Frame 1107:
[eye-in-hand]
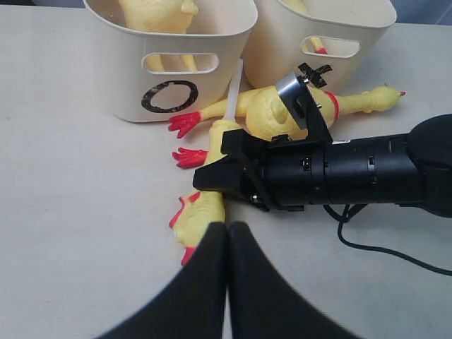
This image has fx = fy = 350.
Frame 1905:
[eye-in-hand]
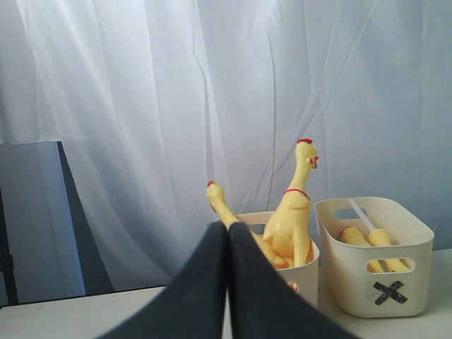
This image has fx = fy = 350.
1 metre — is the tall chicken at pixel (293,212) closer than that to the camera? Yes.
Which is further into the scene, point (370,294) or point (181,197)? Point (181,197).
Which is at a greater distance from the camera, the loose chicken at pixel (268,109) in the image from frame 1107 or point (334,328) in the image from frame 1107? The loose chicken at pixel (268,109) in the image from frame 1107.
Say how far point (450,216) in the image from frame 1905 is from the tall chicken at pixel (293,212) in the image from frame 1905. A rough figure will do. 0.58 metres.
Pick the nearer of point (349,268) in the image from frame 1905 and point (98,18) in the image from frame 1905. Point (349,268) in the image from frame 1905.
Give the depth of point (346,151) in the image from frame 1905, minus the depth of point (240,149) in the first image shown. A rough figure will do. 0.61 metres.
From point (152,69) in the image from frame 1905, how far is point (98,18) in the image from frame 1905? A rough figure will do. 0.16 metres.
